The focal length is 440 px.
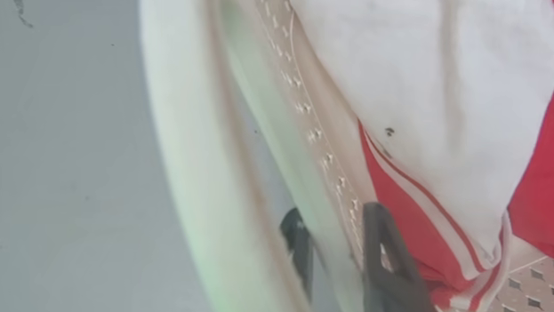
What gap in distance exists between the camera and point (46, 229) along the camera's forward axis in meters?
0.476

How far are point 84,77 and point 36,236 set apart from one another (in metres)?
0.168

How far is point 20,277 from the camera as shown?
1.569 ft

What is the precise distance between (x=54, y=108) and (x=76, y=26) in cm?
8.7

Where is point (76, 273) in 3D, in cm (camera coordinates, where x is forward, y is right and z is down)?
(47.2, -20.2, 12.1)

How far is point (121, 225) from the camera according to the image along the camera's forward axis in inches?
18.41

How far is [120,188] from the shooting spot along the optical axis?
470mm

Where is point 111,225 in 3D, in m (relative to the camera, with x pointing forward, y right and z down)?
(0.468, -0.165, 0.071)

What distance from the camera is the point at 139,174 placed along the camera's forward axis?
1.542 ft

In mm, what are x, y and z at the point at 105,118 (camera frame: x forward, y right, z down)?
(482, -172, -37)

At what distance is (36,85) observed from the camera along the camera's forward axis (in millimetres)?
490

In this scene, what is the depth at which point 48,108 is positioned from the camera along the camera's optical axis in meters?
0.487

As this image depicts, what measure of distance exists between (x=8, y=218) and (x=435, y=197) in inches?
17.64

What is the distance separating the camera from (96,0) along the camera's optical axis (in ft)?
1.609

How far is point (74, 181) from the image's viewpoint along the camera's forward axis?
0.476 metres
